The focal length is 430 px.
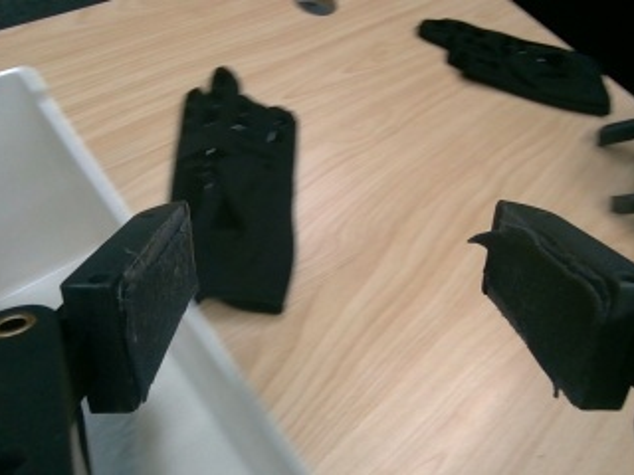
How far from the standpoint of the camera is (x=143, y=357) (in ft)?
0.246

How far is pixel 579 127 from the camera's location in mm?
467

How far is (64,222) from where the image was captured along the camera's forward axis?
25.1cm

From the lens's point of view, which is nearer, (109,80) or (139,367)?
(139,367)

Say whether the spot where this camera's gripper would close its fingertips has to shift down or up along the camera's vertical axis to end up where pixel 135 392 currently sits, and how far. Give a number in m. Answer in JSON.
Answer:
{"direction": "down", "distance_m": 0.025}

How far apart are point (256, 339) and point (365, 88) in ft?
0.890

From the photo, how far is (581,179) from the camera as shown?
1.404 ft

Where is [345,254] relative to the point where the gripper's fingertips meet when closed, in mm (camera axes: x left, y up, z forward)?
(-13, -11, 218)

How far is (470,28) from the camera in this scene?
489 millimetres

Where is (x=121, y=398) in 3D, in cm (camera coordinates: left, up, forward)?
(3.3, -2.8, 7.3)

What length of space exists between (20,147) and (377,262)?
236 millimetres

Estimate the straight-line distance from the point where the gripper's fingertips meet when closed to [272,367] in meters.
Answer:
0.189

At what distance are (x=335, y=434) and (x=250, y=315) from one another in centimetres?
9.3

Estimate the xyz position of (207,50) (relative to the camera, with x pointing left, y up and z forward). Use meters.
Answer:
(0.103, 0.176, 0.402)

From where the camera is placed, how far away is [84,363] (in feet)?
0.224

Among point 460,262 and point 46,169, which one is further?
point 460,262

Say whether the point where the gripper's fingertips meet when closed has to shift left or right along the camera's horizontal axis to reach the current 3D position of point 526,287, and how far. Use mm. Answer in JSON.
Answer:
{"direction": "right", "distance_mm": 34}

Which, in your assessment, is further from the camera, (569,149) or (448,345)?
(569,149)

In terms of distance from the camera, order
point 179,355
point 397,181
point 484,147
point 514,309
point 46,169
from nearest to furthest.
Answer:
point 514,309
point 46,169
point 179,355
point 397,181
point 484,147

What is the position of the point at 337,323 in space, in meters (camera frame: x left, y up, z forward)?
(-0.014, -0.060, 0.302)

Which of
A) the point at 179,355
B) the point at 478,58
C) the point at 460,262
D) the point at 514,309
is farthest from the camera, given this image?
the point at 478,58

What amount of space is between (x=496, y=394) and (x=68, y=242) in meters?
0.302

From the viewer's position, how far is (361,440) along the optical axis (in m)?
0.268

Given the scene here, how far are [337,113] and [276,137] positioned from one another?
0.076 meters

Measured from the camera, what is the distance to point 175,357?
259 mm

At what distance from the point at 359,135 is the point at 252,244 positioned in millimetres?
156

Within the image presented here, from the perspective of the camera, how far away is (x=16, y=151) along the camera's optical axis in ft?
0.672
